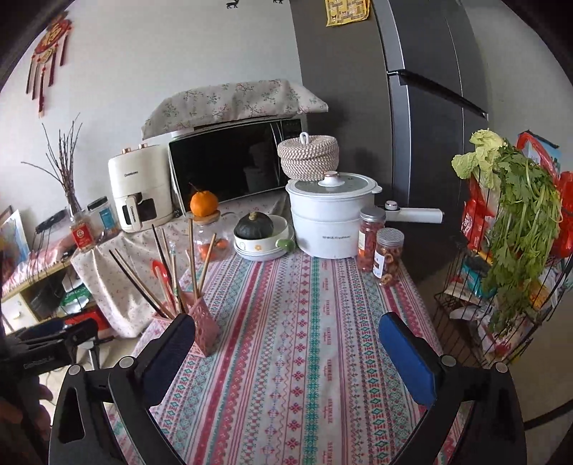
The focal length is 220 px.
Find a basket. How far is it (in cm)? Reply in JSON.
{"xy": [307, 157], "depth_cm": 50.1}
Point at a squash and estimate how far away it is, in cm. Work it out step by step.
Pixel: (255, 225)
Opposite edges: (235, 226), (273, 225)
Size in pixels = sqrt((273 - 235)**2 + (226 - 225)**2) = 38 px
Real size ~ 10.0 cm
Distance = focal length * real size / size in pixels = 220 * 10.0 / 38 = 57.9 cm
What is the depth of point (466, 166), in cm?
27.4
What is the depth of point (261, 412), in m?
0.254
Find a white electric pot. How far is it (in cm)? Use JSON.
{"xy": [325, 207], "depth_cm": 46.9}
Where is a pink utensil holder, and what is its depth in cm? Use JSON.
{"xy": [206, 327], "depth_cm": 35.8}
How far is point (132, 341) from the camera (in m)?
0.721
